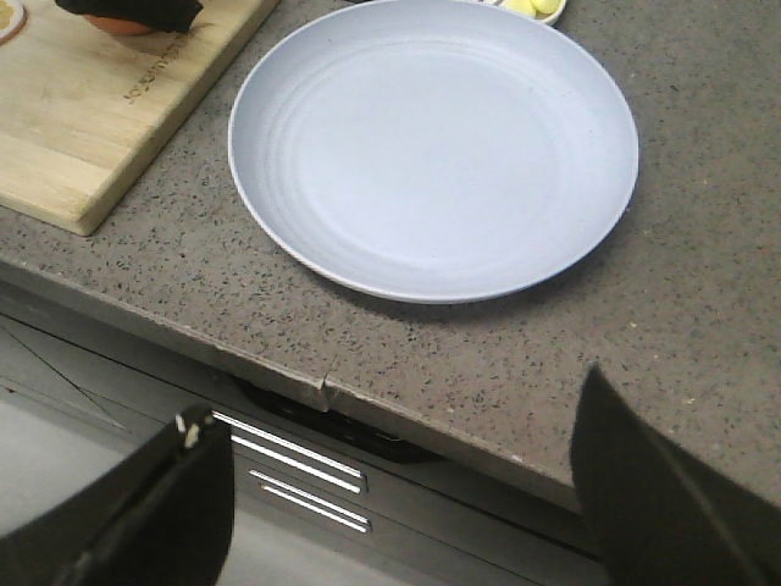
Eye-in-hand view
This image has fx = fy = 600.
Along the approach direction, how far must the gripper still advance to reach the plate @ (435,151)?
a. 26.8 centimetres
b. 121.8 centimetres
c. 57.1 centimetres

a. 26.8 centimetres

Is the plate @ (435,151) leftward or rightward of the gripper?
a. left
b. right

b. right

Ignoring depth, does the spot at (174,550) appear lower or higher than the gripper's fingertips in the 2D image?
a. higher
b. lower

b. lower

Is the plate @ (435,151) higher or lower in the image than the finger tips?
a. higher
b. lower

a. higher

